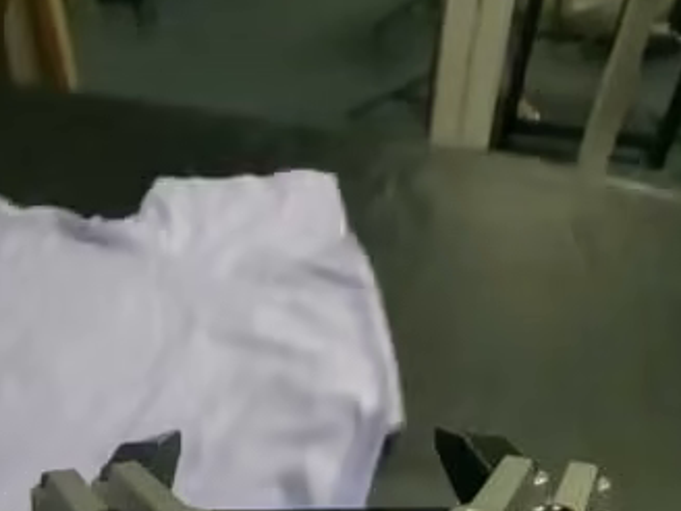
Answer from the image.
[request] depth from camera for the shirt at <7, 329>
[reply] 15.8 inches
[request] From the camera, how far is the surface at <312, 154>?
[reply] 24.2 inches
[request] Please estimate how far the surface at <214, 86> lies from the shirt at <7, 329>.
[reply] 98.1 inches
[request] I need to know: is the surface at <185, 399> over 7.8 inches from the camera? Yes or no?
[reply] Yes
